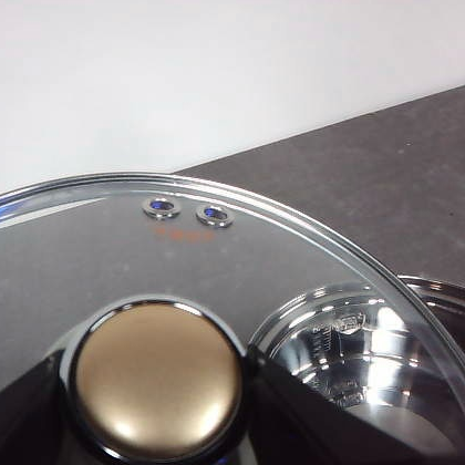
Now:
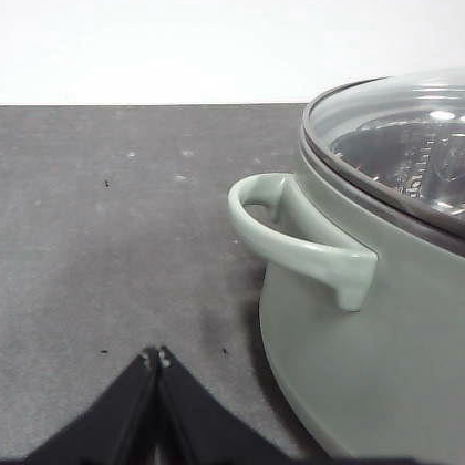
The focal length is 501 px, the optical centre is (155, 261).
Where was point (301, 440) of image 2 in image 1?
out of view
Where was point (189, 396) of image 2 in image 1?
on the gripper
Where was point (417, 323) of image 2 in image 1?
out of view
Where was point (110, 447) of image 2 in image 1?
on the gripper
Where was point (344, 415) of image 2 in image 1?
out of view
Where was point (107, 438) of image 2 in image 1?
on the gripper
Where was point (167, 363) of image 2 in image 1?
on the gripper
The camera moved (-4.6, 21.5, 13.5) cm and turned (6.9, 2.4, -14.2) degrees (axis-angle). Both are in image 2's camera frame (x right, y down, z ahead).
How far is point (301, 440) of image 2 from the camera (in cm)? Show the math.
Match in image 1: out of view, so can't triangulate
Estimated depth ~ 25.3 cm
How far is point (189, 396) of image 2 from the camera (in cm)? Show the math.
Match in image 1: it moves with the camera, so can't triangulate
Estimated depth ~ 10.1 cm
